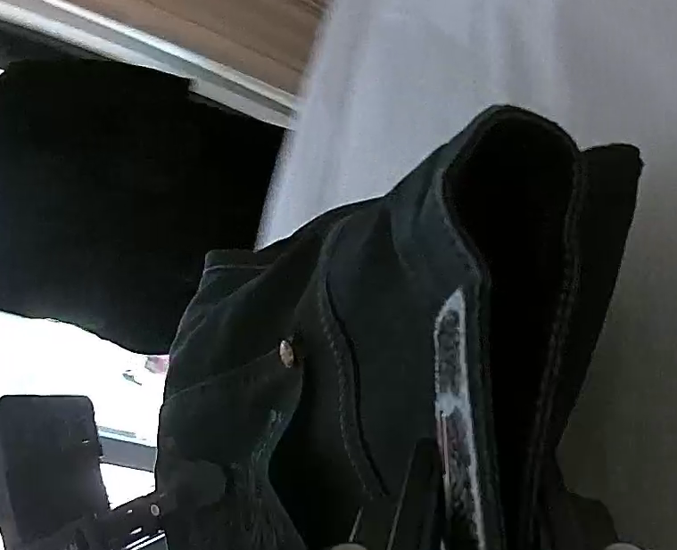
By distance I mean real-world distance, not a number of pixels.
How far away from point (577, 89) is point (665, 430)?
167mm

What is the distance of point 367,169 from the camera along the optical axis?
38.5 cm

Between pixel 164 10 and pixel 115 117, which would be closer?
pixel 115 117

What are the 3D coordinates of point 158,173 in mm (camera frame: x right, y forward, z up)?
(-323, 919, 176)

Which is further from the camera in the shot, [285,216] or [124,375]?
[124,375]

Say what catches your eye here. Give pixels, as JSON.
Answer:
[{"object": "jeans", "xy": [336, 318]}]

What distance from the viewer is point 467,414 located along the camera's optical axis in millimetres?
97

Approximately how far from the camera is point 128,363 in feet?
8.416

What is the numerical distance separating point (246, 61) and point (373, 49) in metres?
1.088

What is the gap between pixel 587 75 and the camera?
0.233 meters

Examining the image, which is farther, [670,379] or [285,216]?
[285,216]

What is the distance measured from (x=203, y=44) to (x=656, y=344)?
4.865 ft

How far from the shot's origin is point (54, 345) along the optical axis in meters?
2.388

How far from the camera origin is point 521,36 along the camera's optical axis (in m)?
0.287

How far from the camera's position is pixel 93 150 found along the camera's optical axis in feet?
2.886

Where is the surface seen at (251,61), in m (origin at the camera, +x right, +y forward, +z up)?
(-0.267, 1.448, 0.589)

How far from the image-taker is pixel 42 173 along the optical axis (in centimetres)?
83.2

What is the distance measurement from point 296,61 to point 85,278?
95.6 cm
